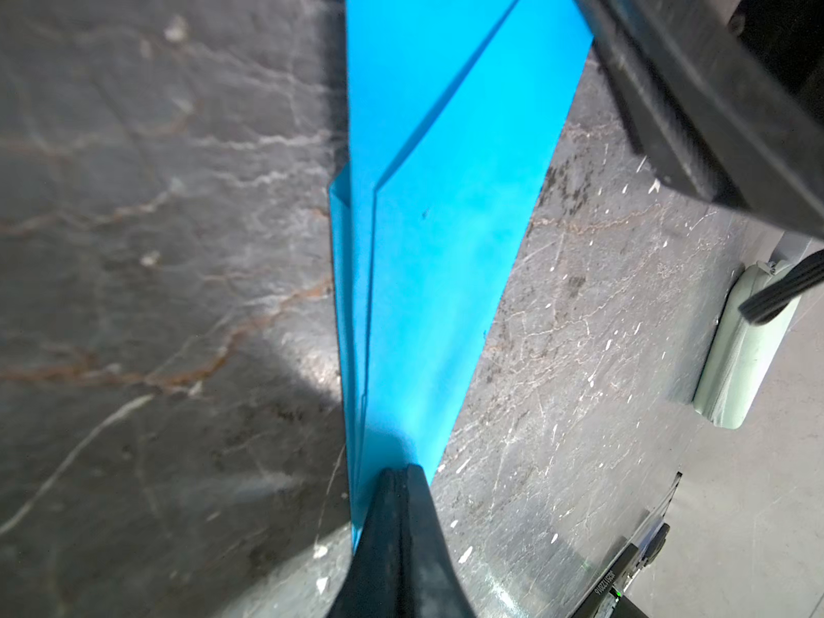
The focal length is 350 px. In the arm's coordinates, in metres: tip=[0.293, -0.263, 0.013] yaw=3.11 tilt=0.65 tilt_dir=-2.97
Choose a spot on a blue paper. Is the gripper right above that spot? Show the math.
Blue paper: pixel (462, 73)
Going straight down, the gripper lands at: (388, 482)
Error right in the picture ≈ 0.014 m
Error up in the picture ≈ 0.094 m
Picture right, in the arm's axes = (cos(yaw), sin(yaw)) = (cos(3.11), sin(3.11)) = (-1.000, 0.032)
Picture up, in the arm's axes = (-sin(yaw), cos(yaw)) = (-0.032, -1.000)
Move = error right · picture right + error up · picture up = 0.014 · (-1.000, 0.032) + 0.094 · (-0.032, -1.000) = (-0.017, -0.094) m
New position = tip + move = (0.293, -0.263) + (-0.017, -0.094) = (0.276, -0.357) m
Distance to move = √((-0.017)² + (-0.094)²) = 0.096 m
Lined up (within 0.02 m)? 0.096 ≥ 0.02, so no
